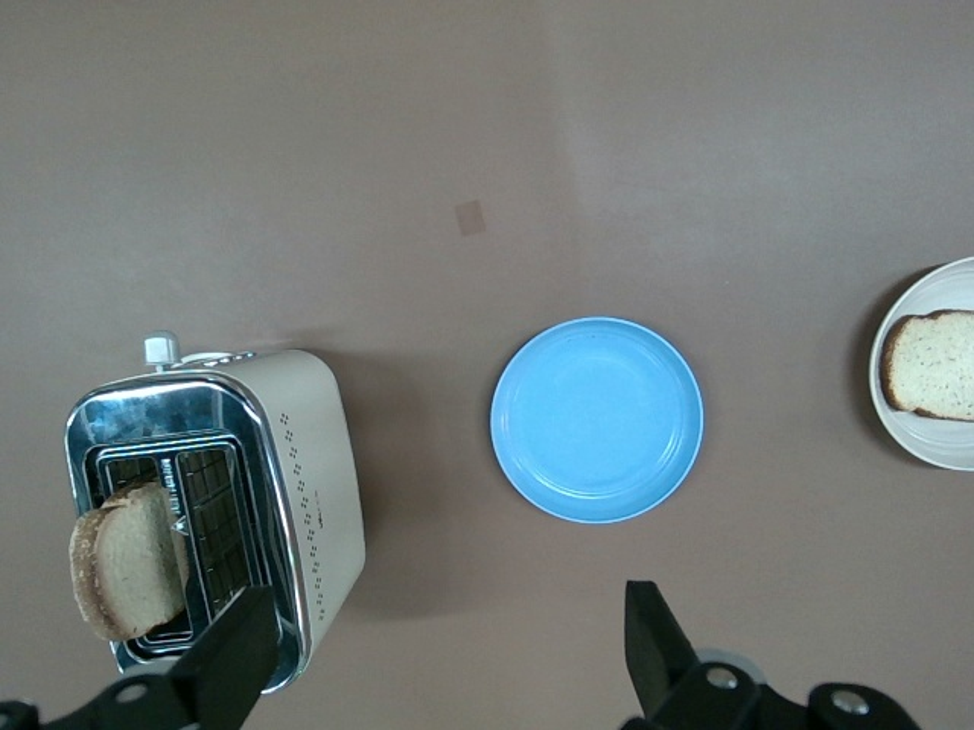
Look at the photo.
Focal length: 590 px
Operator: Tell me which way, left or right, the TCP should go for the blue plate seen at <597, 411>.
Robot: right
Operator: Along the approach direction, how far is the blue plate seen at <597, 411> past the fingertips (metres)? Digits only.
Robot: 0.405
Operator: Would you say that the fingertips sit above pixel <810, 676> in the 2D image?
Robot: yes
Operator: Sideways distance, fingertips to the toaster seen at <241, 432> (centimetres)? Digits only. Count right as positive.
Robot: -16.3
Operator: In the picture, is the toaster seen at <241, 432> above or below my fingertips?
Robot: above
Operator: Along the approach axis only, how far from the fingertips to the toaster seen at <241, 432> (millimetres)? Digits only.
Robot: 241
